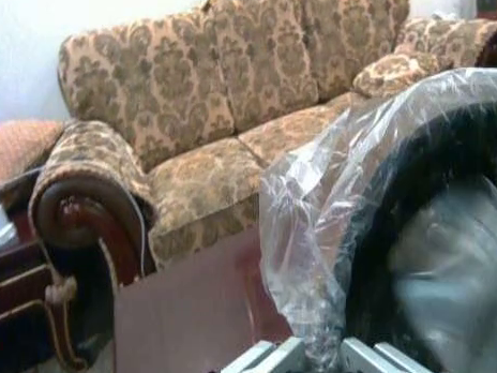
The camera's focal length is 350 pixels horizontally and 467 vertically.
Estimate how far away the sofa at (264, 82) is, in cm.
181.9
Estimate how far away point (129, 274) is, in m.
1.350
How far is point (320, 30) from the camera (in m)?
2.060
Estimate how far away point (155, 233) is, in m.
1.342
